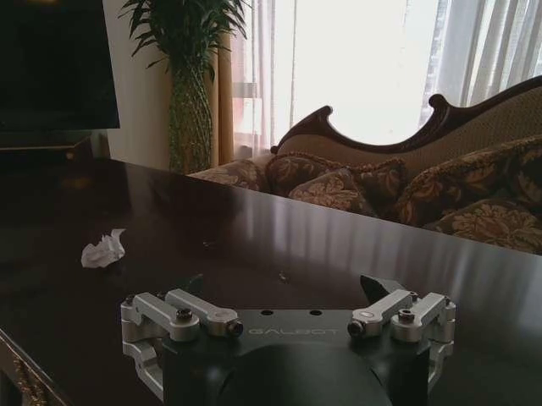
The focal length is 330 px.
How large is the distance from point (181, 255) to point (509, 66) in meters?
2.071

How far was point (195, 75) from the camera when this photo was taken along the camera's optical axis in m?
2.052

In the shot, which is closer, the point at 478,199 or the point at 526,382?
the point at 526,382

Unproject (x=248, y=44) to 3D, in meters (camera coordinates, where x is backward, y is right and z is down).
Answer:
(-2.558, -0.152, -1.250)

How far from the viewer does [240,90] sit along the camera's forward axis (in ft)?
9.034

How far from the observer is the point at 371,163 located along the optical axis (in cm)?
156.9

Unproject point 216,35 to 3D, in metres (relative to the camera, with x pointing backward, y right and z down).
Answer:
(-1.999, -0.314, -1.035)

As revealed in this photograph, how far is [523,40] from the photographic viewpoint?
5.512ft

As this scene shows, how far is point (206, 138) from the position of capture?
222.2 cm

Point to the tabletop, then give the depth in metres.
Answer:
[340, 244], 0.447 metres

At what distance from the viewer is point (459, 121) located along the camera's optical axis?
144.4 cm

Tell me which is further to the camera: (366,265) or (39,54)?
(39,54)

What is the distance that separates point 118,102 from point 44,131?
1.898 ft

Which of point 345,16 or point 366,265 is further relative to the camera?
point 345,16

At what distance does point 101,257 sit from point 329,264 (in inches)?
10.55

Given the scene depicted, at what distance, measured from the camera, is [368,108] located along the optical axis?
2189mm

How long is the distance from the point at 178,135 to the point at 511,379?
2.165 metres

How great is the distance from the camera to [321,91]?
2.335 metres
